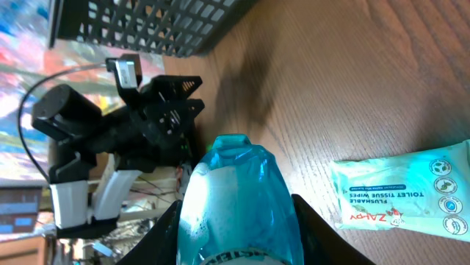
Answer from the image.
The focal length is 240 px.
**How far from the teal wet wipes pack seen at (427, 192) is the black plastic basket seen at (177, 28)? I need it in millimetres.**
approximately 412 mm

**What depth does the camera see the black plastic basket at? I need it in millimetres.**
approximately 416 mm

